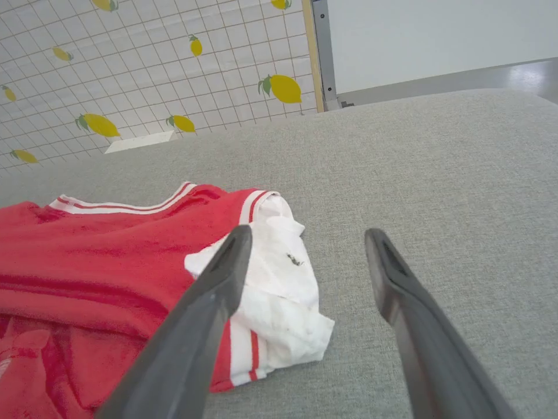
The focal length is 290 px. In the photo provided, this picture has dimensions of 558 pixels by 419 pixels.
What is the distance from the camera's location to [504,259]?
0.18 metres

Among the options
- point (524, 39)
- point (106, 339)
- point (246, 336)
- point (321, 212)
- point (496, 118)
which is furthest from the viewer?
point (524, 39)

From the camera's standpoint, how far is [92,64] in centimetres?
79.2

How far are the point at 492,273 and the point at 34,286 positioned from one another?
12.14 inches

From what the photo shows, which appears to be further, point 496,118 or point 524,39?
point 524,39

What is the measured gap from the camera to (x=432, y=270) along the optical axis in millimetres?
187

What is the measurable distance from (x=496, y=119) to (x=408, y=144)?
0.11 m

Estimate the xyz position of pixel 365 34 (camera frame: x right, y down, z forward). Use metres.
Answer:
(0.273, -0.547, 0.869)

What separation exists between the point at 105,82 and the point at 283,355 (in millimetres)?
937

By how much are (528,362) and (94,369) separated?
0.24 meters

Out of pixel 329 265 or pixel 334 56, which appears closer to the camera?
pixel 329 265

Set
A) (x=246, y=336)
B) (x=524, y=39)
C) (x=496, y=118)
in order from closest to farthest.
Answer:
(x=246, y=336) → (x=496, y=118) → (x=524, y=39)

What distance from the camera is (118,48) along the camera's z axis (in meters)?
0.76

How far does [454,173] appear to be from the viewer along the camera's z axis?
9.61 inches

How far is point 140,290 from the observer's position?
0.18 metres

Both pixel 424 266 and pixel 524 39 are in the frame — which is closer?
pixel 424 266

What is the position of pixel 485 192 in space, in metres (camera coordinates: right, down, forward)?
(0.170, -0.014, 0.223)

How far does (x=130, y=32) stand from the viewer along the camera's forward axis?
733 mm

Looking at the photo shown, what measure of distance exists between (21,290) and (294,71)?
0.76 metres

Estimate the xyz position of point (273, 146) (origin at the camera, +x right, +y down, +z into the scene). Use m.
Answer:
(-0.005, -0.073, 0.333)

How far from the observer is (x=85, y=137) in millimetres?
956

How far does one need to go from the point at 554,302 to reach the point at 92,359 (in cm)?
28.0

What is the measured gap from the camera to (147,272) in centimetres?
20.0
